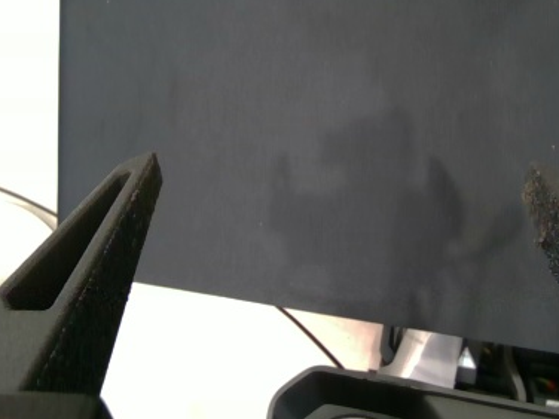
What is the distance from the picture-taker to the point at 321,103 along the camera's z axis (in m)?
0.33

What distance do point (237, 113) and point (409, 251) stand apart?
154 mm

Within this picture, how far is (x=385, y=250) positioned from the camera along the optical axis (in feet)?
1.10

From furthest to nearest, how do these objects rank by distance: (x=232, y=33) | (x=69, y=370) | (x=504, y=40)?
(x=232, y=33) → (x=504, y=40) → (x=69, y=370)

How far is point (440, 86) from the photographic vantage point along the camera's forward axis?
0.31m

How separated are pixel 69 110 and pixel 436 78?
26.4 cm

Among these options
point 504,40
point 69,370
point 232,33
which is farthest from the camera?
point 232,33

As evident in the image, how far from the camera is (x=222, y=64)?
0.33m

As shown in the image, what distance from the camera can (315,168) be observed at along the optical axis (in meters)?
0.34

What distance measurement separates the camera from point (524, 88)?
11.72 inches

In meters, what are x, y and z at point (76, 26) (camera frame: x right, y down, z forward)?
(-0.146, -0.132, 0.347)

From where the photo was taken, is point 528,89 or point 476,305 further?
point 476,305

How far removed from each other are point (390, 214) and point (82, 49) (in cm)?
25.0

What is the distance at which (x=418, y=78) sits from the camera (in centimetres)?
30.9

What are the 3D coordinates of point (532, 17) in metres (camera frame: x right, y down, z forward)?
(0.159, -0.121, 0.288)

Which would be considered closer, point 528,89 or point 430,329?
point 528,89

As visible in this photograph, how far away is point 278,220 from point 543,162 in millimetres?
181

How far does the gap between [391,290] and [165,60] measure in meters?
0.23

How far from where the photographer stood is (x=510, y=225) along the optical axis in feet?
1.04

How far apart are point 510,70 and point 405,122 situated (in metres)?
0.07

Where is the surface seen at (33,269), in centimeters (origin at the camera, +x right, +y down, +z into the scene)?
(-4.2, 1.0, 8.6)

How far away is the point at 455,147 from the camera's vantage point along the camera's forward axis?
1.028 feet

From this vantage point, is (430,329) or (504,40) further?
(430,329)
